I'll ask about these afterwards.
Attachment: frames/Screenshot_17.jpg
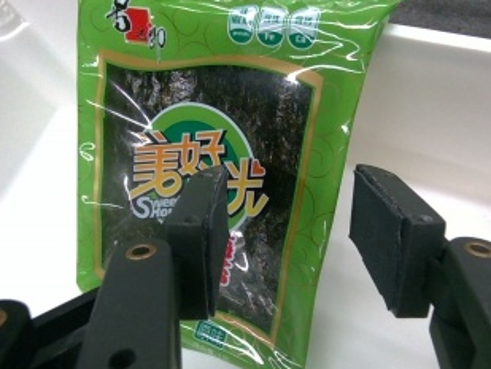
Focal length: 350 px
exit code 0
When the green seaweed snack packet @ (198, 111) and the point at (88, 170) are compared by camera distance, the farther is the point at (88, 170).
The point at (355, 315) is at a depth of 14.3 centimeters.
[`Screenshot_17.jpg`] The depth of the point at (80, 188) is 14.8 centimeters.
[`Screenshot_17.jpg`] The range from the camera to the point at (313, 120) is 10.4 centimeters.
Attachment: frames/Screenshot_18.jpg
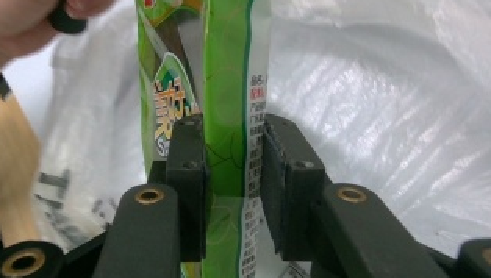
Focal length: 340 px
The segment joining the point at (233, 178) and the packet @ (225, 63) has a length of 3.0 centimeters.
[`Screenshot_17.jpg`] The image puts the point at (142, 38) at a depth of 12.3 centimeters.
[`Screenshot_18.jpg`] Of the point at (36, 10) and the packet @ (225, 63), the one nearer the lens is the packet @ (225, 63).
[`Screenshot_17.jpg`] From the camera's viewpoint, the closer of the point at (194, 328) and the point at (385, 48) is the point at (385, 48).
